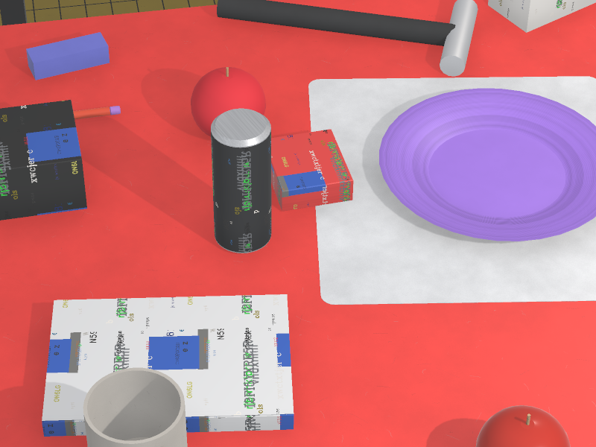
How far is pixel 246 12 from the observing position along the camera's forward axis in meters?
1.712

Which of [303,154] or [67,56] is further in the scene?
[67,56]

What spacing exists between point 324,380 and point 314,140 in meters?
0.293

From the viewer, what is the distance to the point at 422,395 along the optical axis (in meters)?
1.324

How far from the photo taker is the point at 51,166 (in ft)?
4.765

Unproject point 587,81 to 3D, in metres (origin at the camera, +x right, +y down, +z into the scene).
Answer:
(0.304, -0.149, 1.653)

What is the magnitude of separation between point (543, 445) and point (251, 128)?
1.254ft

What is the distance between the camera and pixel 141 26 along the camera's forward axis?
172.1 centimetres

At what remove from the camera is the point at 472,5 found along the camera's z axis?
5.623 ft

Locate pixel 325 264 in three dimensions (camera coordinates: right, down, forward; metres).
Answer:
(0.026, 0.037, 1.442)

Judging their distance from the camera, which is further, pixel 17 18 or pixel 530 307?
pixel 17 18

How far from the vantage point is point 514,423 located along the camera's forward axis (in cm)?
121.2

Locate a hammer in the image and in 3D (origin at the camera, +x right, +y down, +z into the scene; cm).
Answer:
[367, 24], at (7.5, -21.4, 169.2)

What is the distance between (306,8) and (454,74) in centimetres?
18.0

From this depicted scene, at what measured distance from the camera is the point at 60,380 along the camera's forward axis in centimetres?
130.8

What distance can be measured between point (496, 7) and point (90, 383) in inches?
27.44

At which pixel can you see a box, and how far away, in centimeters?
(309, 170), 150.0 centimeters

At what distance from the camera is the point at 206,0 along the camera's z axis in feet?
11.205

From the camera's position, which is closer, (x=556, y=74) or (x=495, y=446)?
(x=495, y=446)
